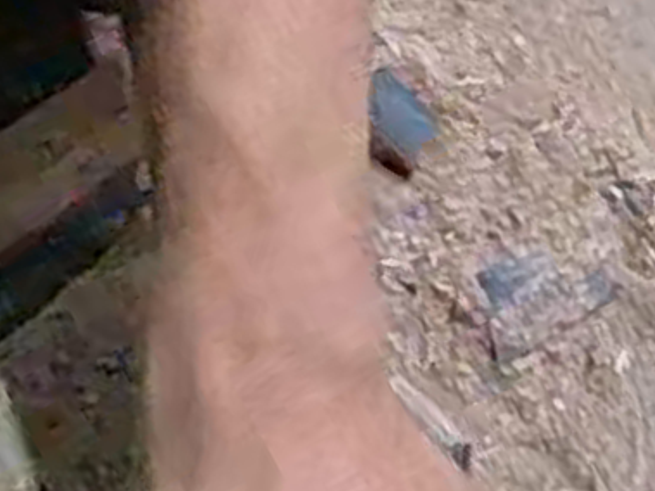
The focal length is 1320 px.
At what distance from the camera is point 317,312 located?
294mm

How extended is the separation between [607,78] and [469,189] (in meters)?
0.060

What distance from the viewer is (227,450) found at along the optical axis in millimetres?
281

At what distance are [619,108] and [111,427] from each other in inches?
7.12

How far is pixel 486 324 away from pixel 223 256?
11.2cm

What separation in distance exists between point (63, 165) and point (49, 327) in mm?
52

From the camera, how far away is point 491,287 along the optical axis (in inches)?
14.97

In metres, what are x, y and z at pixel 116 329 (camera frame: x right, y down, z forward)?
(-0.061, 0.025, 0.396)

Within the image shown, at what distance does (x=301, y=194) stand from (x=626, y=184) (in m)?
0.136

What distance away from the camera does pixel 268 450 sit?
280 millimetres

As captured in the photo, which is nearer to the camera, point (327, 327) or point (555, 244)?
point (327, 327)

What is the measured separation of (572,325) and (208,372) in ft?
0.426

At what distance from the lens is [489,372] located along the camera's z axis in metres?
0.372

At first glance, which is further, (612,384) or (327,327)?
(612,384)

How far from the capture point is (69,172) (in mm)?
414

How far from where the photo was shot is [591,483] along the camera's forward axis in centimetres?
35.5

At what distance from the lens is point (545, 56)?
419mm

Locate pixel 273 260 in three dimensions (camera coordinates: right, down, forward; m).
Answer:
(-0.011, 0.003, 0.292)

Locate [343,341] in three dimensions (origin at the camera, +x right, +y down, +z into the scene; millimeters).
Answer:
(4, 21, 295)

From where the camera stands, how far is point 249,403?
0.283 m
